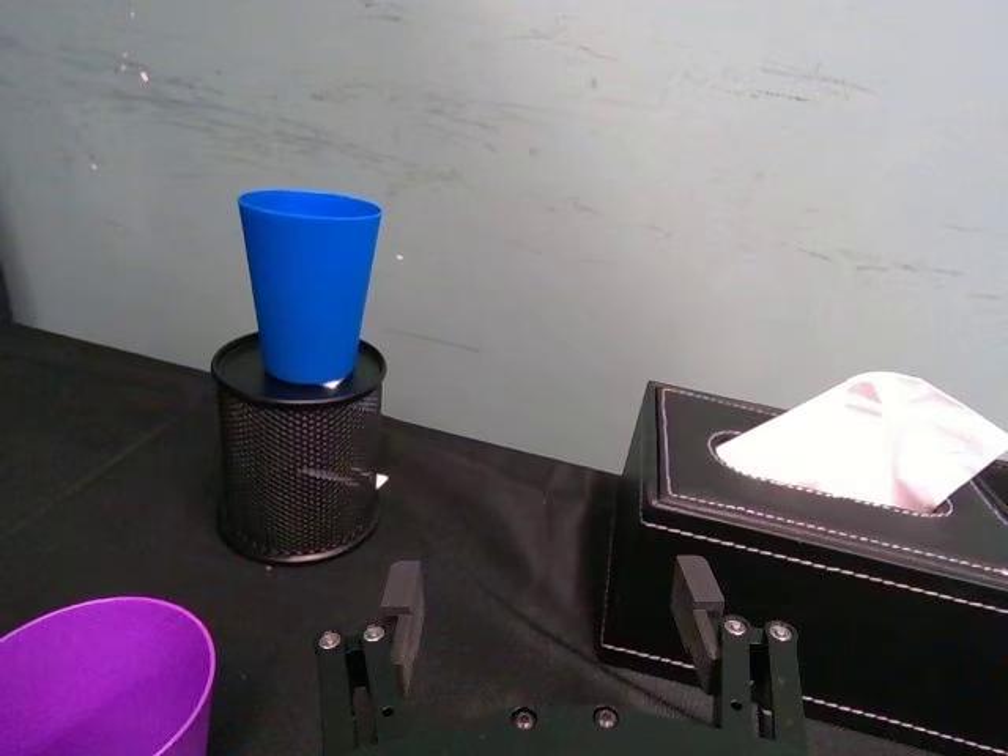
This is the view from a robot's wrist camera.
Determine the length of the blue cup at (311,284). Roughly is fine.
98 mm

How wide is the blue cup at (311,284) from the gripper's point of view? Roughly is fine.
52 mm

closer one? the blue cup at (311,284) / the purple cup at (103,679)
the purple cup

